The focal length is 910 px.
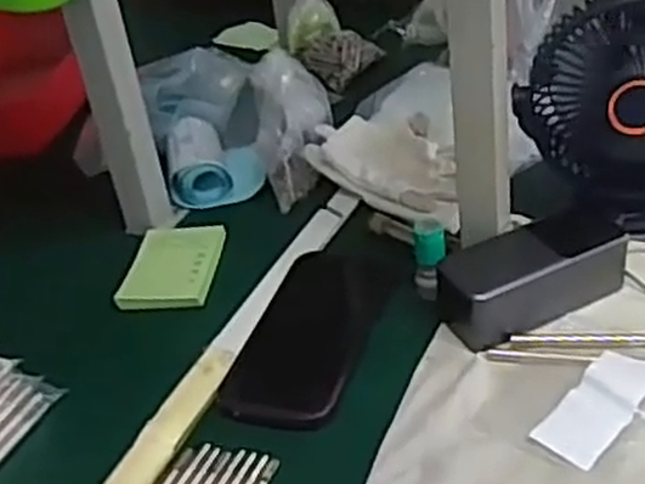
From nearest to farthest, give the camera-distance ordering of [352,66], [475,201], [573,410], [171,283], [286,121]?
[573,410], [475,201], [171,283], [286,121], [352,66]

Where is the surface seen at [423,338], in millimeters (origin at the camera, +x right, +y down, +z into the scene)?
(70, 67, 632)

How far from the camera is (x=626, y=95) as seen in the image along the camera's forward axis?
62.0cm

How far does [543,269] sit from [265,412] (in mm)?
208

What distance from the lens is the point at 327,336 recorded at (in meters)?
0.645

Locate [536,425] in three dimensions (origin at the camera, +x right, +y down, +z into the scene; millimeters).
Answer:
(129, 111, 547)

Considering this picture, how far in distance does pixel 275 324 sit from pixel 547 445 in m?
0.221

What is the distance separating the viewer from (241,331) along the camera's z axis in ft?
2.180

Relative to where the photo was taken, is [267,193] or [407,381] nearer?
[407,381]

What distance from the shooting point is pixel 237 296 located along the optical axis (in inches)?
28.05

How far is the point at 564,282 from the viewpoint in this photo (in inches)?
23.85

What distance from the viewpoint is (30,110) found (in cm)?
109.2

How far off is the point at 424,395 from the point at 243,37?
0.702 meters

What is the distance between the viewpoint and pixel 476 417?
0.560m

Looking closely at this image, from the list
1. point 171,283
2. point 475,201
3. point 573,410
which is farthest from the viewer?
point 171,283

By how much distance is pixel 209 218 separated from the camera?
82.7cm

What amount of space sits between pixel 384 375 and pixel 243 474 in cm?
11.5

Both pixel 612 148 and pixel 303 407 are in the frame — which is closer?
pixel 303 407

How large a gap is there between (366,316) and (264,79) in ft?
0.805

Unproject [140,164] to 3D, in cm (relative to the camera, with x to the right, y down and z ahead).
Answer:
(-15.2, -6.4, 76.4)

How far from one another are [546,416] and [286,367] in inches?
7.04

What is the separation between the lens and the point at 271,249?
751mm
